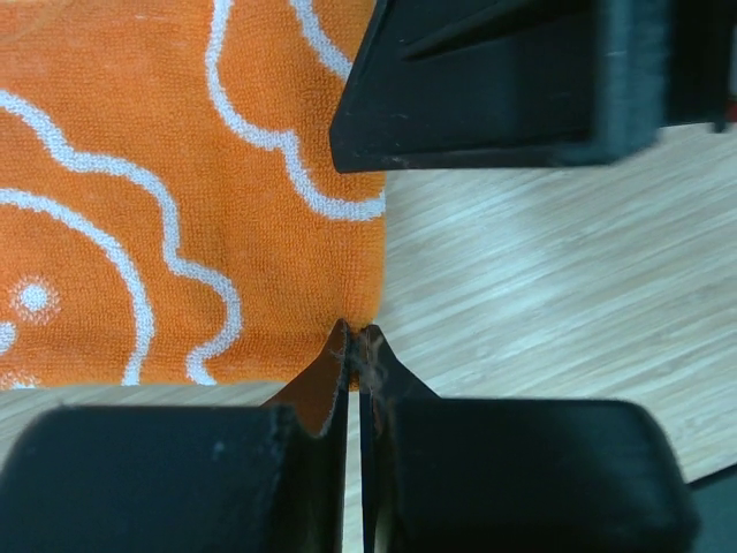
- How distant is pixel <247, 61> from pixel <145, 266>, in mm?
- 79 millimetres
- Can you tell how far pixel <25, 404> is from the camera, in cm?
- 18.1 centimetres
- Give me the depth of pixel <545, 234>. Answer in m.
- 0.184 metres
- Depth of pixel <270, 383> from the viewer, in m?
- 0.187 metres
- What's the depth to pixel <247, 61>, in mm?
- 150 millimetres
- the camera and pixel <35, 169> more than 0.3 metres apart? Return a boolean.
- False
